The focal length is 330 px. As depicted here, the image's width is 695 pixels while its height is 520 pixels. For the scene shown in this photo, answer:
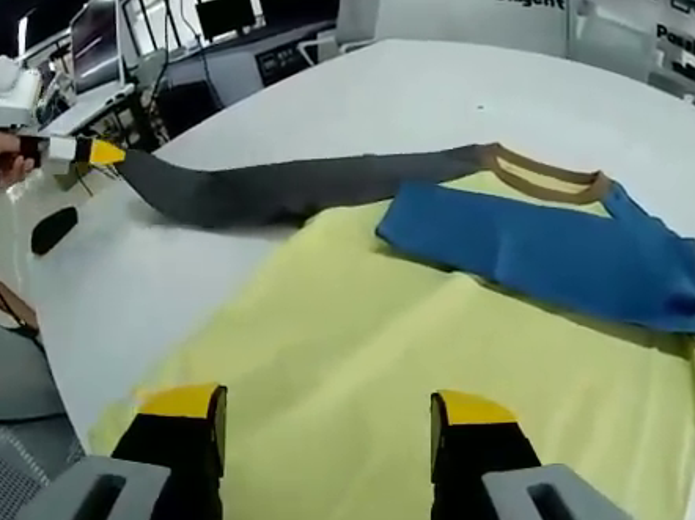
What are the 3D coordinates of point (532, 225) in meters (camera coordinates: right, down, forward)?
(0.149, -0.026, 0.237)

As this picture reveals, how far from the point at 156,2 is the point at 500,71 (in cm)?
595.6

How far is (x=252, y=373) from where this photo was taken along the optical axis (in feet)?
0.618

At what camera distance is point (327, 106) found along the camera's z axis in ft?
1.649

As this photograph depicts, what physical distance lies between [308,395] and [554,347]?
0.149 metres

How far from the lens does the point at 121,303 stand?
9.88 inches

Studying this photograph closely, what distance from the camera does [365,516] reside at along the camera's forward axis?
125 millimetres

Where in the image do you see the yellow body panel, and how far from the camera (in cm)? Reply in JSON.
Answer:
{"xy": [428, 351], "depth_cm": 18.6}

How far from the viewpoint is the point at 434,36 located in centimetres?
215.4

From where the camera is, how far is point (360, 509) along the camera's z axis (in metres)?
0.127

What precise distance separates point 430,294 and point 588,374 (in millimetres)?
119

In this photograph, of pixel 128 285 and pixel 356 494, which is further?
pixel 128 285

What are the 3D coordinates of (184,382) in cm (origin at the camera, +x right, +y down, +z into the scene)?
(-10.3, 8.1, 18.6)

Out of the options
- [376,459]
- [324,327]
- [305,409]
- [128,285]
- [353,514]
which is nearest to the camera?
[353,514]

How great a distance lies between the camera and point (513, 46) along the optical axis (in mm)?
1897

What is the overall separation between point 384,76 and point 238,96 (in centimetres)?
189.4

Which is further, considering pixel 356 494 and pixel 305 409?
pixel 305 409

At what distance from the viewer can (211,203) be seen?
0.326 metres
